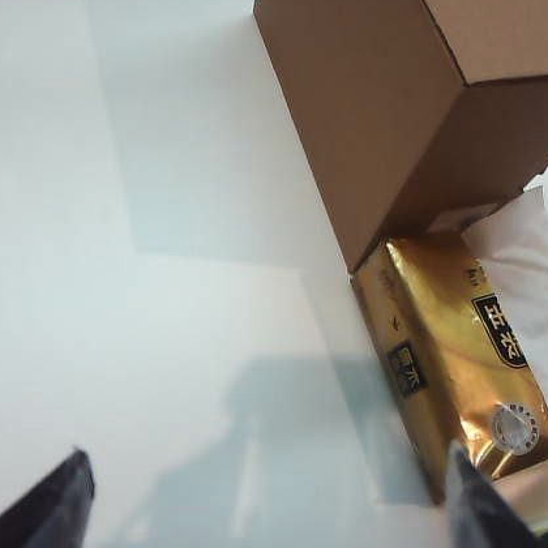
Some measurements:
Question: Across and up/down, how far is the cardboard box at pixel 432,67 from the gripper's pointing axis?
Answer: right by 5.2 centimetres; up by 2.1 centimetres

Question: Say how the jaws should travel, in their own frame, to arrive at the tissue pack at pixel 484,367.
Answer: right by 8.7 centimetres; down by 12.2 centimetres; forward by 16.4 centimetres

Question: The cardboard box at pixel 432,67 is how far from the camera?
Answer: 24.8 centimetres

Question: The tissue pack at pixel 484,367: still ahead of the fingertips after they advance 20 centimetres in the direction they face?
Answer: nope

